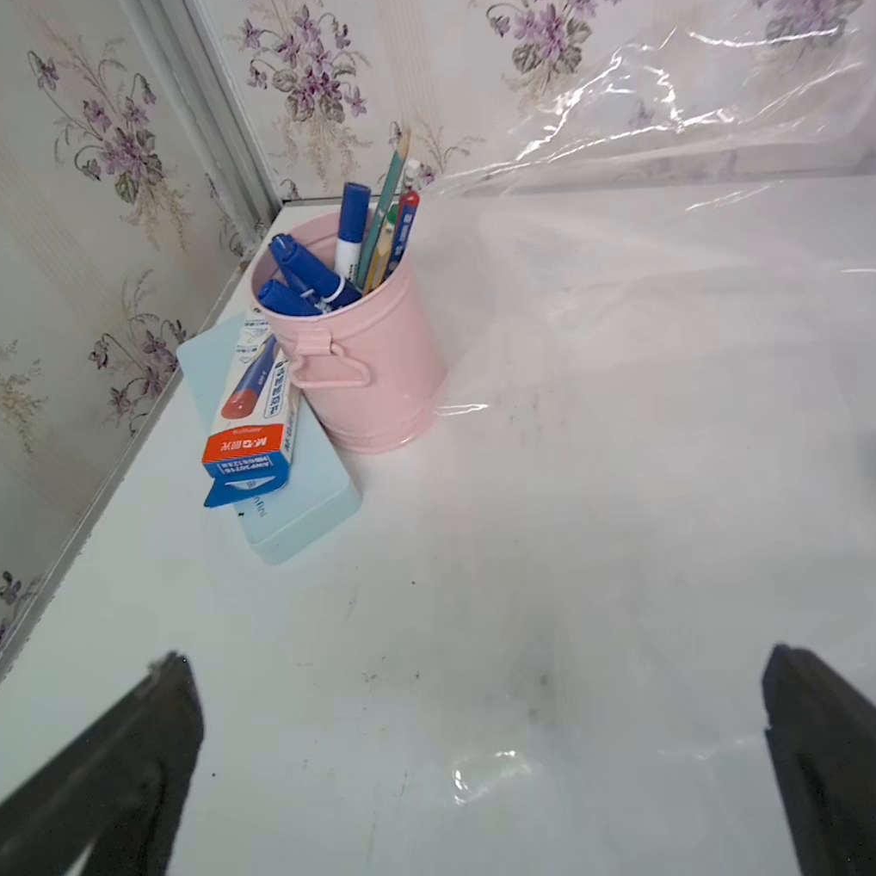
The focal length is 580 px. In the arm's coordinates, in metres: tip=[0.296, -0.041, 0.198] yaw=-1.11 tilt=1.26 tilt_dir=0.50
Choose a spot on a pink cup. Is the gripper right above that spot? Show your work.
Pink cup: pixel (361, 354)
Spot straight below the gripper: (564, 850)
Gap right in the picture ≈ -0.087 m
Gap up in the picture ≈ 0.191 m
Picture right, in the arm's axes = (cos(yaw), sin(yaw)) = (cos(-1.11), sin(-1.11)) = (0.445, -0.896)
Picture up, in the arm's axes = (-sin(yaw), cos(yaw)) = (0.896, 0.445)
Move = gap right × picture right + gap up × picture up = -0.087 × (0.445, -0.896) + 0.191 × (0.896, 0.445) = (0.132, 0.163) m
Target = tip + move = (0.296, -0.041) + (0.132, 0.163) = (0.428, 0.122) m
Distance to move = √(0.132² + 0.163²) = 0.210 m
Lined up (within 0.02 m)? 0.210 ≥ 0.02, so no
